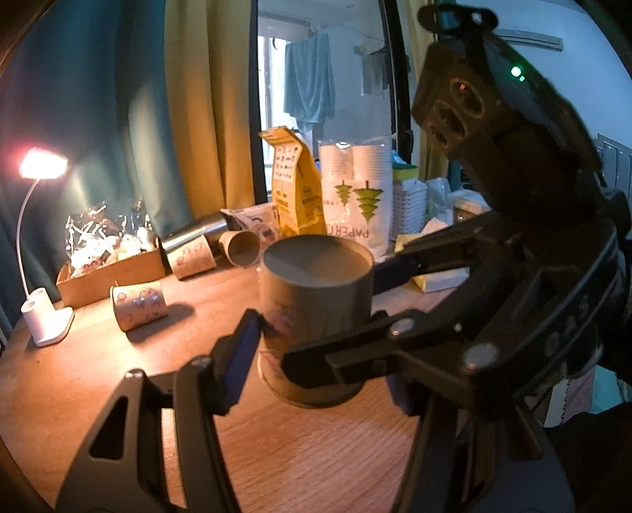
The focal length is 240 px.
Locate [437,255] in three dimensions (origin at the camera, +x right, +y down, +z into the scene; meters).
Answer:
(0.073, -0.001, 0.131)

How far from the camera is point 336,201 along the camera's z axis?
0.450 meters

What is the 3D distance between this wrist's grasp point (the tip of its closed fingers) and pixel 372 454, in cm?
13.5

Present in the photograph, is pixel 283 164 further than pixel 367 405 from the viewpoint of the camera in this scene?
Yes

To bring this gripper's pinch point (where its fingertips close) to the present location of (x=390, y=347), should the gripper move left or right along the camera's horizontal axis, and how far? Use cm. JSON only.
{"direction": "right", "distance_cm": 2.3}

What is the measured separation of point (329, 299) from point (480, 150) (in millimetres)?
93

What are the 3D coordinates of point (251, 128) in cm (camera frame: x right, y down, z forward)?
(-15.6, -32.3, 53.3)

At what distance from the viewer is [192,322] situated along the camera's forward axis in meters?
0.309

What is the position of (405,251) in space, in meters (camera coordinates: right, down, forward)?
(0.058, -0.003, 0.146)

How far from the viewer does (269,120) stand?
242.5 cm

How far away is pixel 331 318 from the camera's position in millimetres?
96

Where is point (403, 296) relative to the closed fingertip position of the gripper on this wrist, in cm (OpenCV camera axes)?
(13.4, 2.4, 21.1)

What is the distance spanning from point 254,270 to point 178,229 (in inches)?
8.43

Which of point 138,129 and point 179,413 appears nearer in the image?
point 179,413

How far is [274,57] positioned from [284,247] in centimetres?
280.5

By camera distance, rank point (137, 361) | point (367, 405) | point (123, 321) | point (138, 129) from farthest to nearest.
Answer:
point (138, 129) > point (123, 321) > point (137, 361) > point (367, 405)

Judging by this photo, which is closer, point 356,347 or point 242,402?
point 356,347

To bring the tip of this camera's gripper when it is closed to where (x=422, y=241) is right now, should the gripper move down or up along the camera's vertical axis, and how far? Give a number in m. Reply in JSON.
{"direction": "up", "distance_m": 0.045}

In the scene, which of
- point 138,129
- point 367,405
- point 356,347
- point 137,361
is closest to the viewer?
point 356,347

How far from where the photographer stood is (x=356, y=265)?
10.8cm

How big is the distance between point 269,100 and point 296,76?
105.7 cm

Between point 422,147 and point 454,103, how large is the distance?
3.877ft

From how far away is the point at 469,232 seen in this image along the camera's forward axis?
0.370 ft

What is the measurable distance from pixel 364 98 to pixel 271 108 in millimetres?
1070

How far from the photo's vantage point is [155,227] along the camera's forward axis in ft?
1.497

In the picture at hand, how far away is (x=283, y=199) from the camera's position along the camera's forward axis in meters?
0.531

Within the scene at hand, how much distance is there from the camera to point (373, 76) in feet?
5.407
